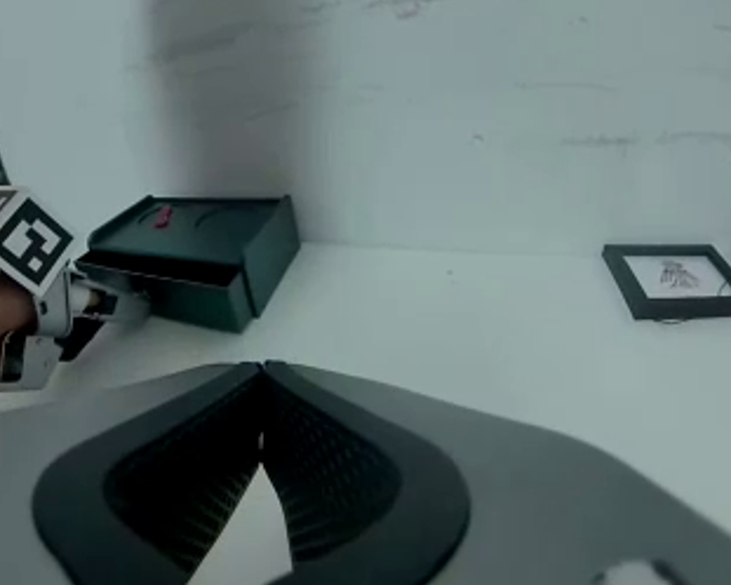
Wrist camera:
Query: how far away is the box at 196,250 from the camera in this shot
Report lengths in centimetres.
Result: 35.3 cm
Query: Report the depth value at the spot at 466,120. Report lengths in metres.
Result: 0.351 m
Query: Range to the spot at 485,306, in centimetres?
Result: 37.5 cm
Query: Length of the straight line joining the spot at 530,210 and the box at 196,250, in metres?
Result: 0.375 m
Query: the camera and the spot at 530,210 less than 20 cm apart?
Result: no
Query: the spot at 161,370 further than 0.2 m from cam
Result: yes
